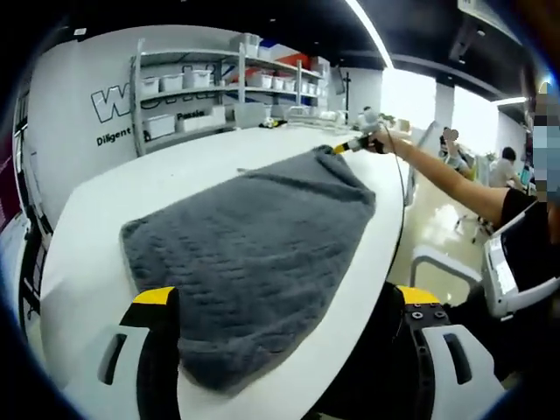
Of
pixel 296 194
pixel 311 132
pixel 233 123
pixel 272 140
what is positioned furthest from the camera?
pixel 233 123

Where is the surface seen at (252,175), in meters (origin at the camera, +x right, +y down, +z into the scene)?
(-0.080, -0.086, 0.461)

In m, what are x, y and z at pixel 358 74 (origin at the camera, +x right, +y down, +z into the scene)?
(2.398, -4.350, 4.486)

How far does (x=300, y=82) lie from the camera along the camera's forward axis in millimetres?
3126

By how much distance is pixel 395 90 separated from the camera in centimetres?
397.8

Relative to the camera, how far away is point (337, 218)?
307 mm

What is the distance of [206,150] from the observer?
748 mm

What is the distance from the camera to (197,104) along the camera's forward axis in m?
2.381

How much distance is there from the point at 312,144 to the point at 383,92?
18.250 feet

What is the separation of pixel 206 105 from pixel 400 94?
5.250 meters

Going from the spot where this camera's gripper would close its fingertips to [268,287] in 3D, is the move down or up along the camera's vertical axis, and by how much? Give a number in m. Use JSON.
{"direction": "down", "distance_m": 0.035}

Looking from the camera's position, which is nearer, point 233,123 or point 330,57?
point 233,123

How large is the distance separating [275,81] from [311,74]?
1366 mm

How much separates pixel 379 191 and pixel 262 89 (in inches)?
116.68

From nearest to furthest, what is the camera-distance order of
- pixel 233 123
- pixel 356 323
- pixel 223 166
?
pixel 356 323 < pixel 223 166 < pixel 233 123

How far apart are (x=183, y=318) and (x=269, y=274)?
112mm

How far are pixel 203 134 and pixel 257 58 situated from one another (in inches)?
60.93

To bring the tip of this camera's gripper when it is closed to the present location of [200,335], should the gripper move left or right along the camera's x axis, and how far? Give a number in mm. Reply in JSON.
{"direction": "left", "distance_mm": 76}

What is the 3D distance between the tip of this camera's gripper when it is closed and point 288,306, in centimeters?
6.5

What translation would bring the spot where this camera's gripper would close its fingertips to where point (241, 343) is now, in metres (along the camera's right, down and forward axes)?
(-0.034, 0.066, 0.003)

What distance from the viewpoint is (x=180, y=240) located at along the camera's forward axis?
0.246 metres

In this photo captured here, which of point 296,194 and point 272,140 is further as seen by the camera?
point 272,140

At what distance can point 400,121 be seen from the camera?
10.325 feet

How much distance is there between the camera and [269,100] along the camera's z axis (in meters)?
3.600

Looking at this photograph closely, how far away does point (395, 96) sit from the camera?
406.6 centimetres

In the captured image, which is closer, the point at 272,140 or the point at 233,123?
the point at 272,140

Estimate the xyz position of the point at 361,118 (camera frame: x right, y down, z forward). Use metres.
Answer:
(0.239, -0.280, 0.488)
